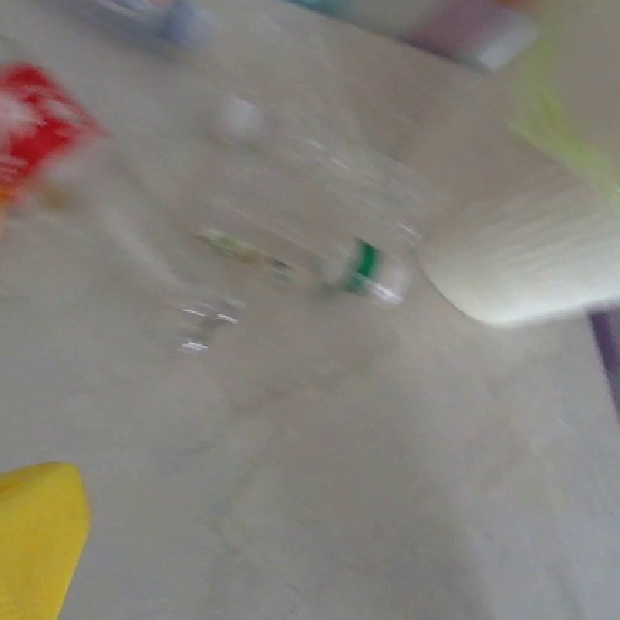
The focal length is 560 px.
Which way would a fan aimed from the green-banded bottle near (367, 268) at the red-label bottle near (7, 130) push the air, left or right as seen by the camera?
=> Left
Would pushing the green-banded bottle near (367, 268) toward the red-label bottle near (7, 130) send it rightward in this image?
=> No
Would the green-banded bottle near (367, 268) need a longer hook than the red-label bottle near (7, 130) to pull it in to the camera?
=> Yes
